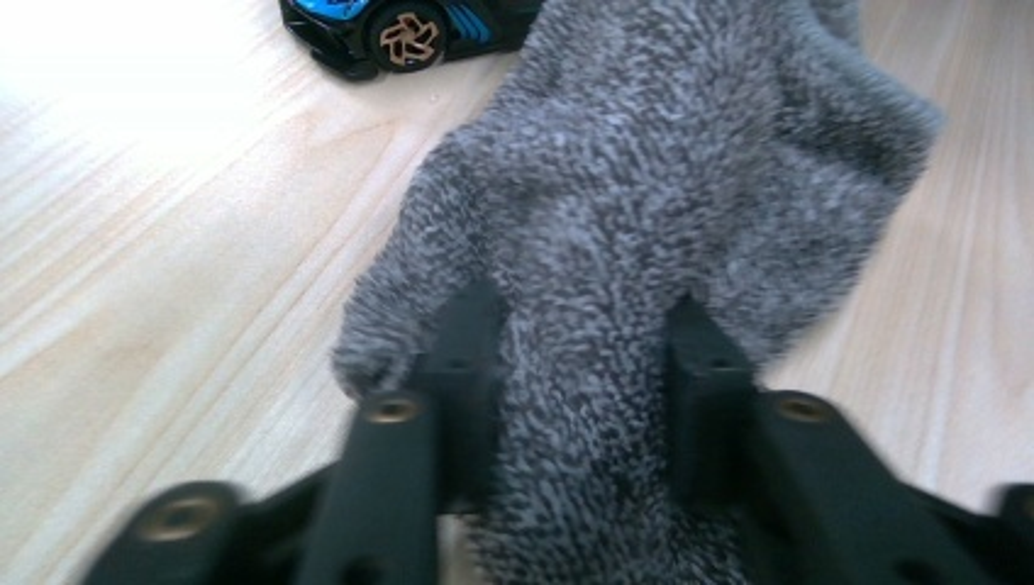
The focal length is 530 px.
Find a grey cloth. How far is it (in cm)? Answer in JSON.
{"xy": [686, 157], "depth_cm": 8.4}
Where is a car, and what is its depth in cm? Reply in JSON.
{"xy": [367, 37], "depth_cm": 14.3}
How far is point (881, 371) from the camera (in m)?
0.122
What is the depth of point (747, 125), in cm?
9.0
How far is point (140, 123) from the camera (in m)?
0.145
